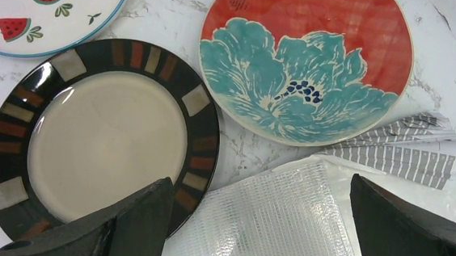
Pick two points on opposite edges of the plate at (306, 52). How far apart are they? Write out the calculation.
Physical size ≈ 21.3 cm
Edge pixels: (200, 51), (411, 51)
Size in the image = 411 − 200 = 211 px
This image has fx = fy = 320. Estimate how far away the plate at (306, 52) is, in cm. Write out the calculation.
Depth = focal length × physical size ÷ size in the image = 320 × 21.3 ÷ 211 = 32.3 cm
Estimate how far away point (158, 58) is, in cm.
32.3
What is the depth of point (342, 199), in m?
0.29
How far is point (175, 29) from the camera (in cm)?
35.9
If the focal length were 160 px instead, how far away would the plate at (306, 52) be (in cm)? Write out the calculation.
Depth = focal length × physical size ÷ size in the image = 160 × 21.3 ÷ 211 = 16.2 cm
